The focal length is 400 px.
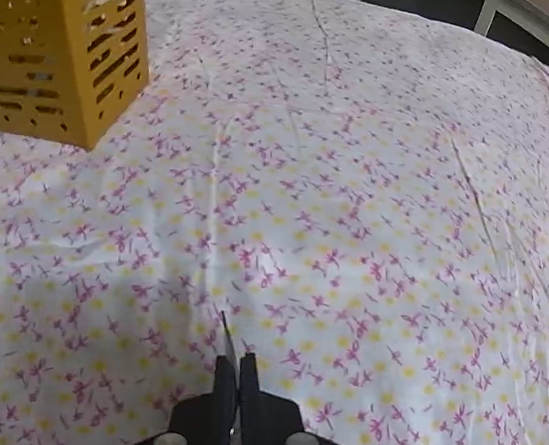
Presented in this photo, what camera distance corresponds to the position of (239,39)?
29.1cm

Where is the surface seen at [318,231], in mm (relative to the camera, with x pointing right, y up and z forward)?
(20, -4, 180)

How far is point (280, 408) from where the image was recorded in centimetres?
9.3

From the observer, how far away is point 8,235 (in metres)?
0.157

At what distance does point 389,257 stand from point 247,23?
0.793 ft

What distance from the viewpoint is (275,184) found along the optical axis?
0.643ft

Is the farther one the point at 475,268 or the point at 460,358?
the point at 475,268

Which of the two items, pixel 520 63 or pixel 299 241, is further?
pixel 520 63

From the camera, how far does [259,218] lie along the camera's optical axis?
0.596 ft

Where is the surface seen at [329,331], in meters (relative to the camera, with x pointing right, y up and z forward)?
(0.022, -0.042, 0.151)

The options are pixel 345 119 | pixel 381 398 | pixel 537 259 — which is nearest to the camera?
pixel 381 398

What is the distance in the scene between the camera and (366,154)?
0.221 meters

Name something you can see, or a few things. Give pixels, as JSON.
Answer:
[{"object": "fork", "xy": [229, 347]}]

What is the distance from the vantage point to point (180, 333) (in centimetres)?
14.3

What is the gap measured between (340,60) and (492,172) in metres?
0.140

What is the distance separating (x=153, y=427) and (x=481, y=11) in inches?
45.26

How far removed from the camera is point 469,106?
0.278m

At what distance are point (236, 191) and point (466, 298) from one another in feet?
0.393
